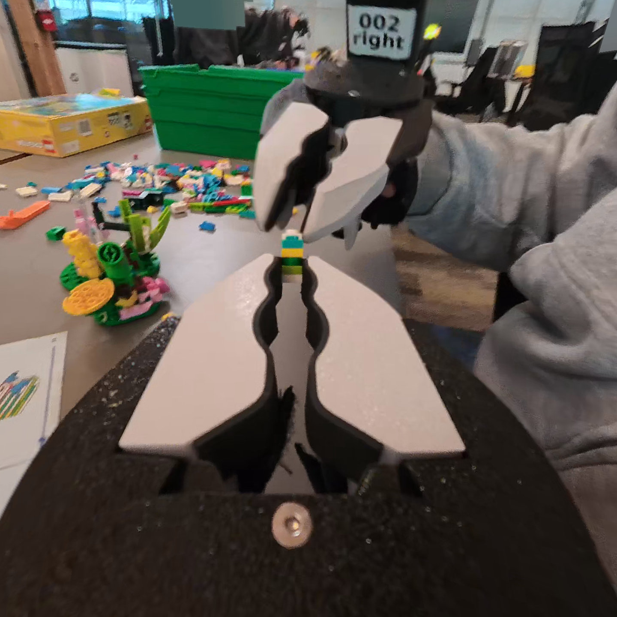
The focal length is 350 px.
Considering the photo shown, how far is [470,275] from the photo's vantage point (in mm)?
1758

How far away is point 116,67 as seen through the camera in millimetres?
3634

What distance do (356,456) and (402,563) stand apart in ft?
0.074

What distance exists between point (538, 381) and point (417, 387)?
204 mm

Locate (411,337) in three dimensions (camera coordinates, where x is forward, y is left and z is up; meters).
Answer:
(0.091, -0.026, -0.007)

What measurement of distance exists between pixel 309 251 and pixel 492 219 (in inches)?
6.54

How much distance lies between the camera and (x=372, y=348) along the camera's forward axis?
0.286 feet

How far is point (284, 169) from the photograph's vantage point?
6.23 inches

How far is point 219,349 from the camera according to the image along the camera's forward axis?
84 millimetres

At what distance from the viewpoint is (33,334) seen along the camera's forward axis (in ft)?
0.742

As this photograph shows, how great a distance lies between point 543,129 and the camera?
88.07 inches

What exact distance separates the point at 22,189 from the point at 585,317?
0.572 metres

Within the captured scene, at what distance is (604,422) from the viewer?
0.590ft

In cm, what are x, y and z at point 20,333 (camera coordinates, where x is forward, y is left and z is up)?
(22.5, 19.8, -1.6)

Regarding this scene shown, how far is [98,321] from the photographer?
0.238m

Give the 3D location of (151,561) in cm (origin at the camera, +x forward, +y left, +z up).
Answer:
(4.7, 2.1, -3.3)
